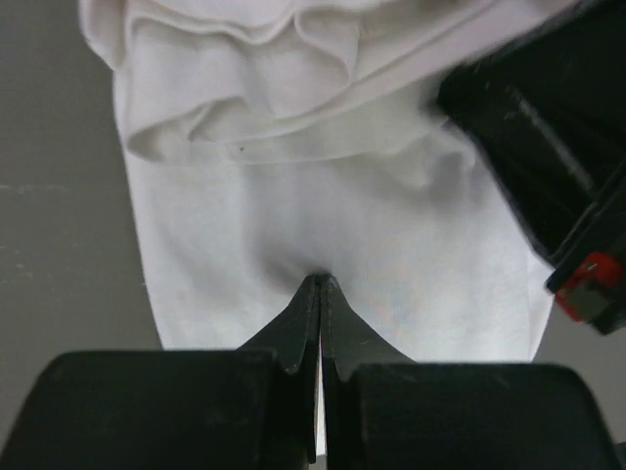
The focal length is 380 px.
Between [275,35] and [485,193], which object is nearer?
[275,35]

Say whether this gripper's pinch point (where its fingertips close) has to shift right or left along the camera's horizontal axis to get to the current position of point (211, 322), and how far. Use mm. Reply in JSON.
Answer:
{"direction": "left", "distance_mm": 47}

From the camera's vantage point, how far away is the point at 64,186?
15.3 cm

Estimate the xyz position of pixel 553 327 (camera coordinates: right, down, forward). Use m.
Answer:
(0.148, 0.058, 0.238)

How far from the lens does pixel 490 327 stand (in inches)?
6.62

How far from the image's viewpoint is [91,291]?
162 mm

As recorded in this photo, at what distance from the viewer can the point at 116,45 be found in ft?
0.40

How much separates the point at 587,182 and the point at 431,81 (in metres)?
0.07

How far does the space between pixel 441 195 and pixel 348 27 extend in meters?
0.07

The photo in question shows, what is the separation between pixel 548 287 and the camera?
91 mm

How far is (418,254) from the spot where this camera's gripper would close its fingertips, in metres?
0.04

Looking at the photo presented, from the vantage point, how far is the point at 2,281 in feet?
0.50

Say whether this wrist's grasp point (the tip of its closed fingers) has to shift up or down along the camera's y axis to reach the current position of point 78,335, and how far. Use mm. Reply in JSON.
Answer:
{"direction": "down", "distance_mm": 24}

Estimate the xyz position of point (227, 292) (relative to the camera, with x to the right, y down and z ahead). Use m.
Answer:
(-0.038, 0.024, 0.160)

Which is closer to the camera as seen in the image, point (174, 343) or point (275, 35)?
point (275, 35)

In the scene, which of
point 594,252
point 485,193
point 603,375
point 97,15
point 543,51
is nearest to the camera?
point 594,252

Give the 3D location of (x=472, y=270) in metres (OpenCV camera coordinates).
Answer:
(0.065, 0.015, 0.160)

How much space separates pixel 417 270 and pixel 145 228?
0.367 feet

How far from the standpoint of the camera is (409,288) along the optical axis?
161 millimetres

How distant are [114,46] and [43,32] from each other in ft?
0.15

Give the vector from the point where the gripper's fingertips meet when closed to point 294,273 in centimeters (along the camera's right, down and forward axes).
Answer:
(-1.0, -0.4, 0.8)

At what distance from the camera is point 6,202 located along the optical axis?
0.15 m

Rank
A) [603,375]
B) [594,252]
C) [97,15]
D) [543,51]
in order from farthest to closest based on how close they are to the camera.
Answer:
[603,375], [97,15], [543,51], [594,252]

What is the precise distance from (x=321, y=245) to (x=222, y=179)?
0.05 meters

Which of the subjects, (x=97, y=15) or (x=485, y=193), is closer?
(x=97, y=15)

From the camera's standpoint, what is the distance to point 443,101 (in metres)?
0.14

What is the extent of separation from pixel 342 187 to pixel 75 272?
0.12 meters
